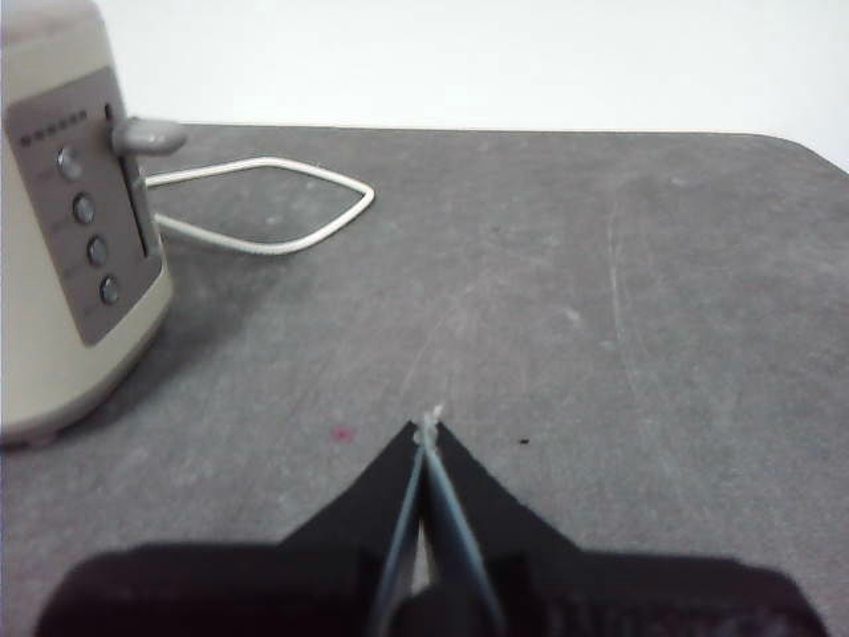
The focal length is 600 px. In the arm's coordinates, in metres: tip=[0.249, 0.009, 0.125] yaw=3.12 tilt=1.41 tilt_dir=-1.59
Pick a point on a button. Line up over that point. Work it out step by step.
Button: pixel (84, 209)
Going straight down, the gripper lands: below the picture
Gap right in the picture ≈ -0.152 m
Gap up in the picture ≈ 0.146 m
Picture right, in the arm's axes = (cos(yaw), sin(yaw)) = (cos(3.12), sin(3.12)) = (-1.000, 0.022)
Picture up, in the arm's axes = (-sin(yaw), cos(yaw)) = (-0.022, -1.000)
Move = gap right × picture right + gap up × picture up = -0.152 × (-1.000, 0.022) + 0.146 × (-0.022, -1.000) = (0.149, -0.149) m
New position = tip + move = (0.249, 0.009) + (0.149, -0.149) = (0.398, -0.140) m
Length of the move = √(0.149² + (-0.149)²) = 0.211 m
Lined up before the move (within 0.02 m)? 0.211 ≥ 0.02, so no
